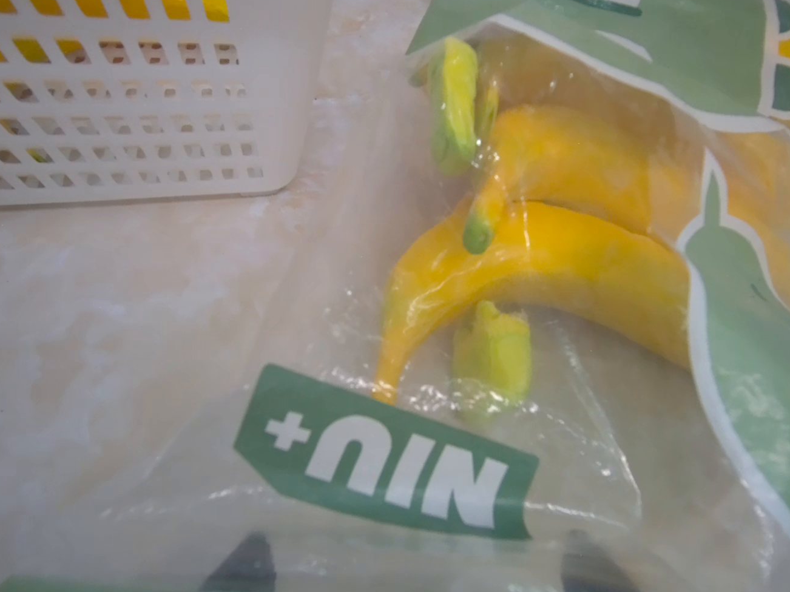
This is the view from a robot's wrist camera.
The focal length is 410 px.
The horizontal offset in the image from the tool tip to the bananas seen at 536,268 is 41 millimetres right.
The bananas seen at 536,268 appears at a camera distance of 144 millimetres.
In the tool frame, the up-or-down offset from the tool line to the bananas seen at 536,268 is 40 millimetres up.
